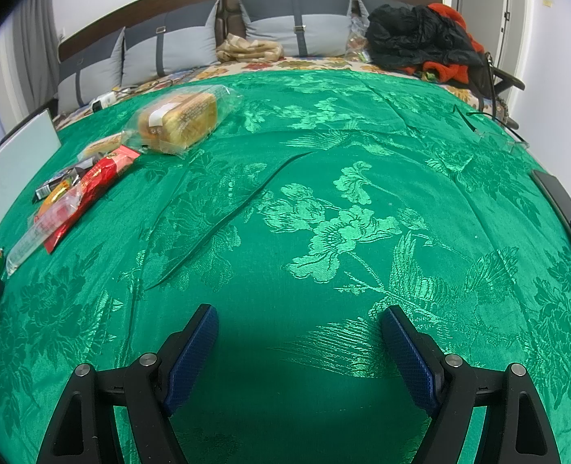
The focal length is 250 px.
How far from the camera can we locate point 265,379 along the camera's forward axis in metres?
0.096

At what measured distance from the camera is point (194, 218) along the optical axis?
0.530 ft

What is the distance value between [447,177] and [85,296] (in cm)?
29.6

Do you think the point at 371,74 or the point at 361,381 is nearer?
the point at 361,381

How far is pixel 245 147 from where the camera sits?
220mm

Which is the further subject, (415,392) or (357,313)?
(357,313)

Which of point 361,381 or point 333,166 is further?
point 333,166

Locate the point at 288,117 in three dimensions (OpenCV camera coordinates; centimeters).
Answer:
(0.2, -13.3, 26.7)

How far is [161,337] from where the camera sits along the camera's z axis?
108 mm

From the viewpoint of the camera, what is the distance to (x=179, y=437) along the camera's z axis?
0.076m

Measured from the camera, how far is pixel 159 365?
66mm

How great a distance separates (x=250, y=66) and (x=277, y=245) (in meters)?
0.995

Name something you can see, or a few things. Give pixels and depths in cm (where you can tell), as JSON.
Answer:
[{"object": "green brocade cloth", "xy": [340, 225], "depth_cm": 15.2}, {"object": "dark headboard", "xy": [152, 9]}]

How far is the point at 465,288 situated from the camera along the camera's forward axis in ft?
0.376

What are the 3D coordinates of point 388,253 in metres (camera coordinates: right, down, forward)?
(0.060, 0.012, 0.136)

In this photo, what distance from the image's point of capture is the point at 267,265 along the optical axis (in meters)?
0.136

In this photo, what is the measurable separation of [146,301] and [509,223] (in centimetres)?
27.0

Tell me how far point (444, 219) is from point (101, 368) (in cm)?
23.6
